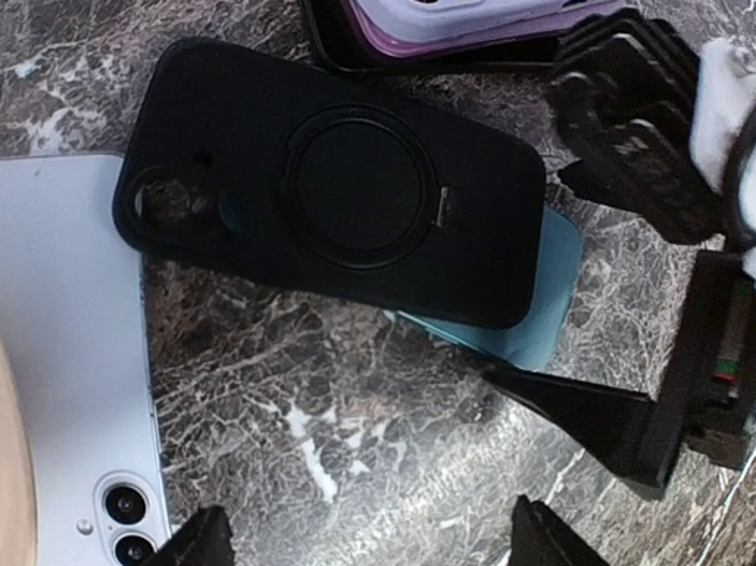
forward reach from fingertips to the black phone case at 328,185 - 9.6 centimeters
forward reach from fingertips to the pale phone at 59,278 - 6.5 centimeters
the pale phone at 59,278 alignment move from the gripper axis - left by 9.9 centimeters, up by 2.5 centimeters
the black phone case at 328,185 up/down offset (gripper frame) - up by 4.5 centimeters
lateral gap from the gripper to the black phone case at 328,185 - left by 1.3 centimeters
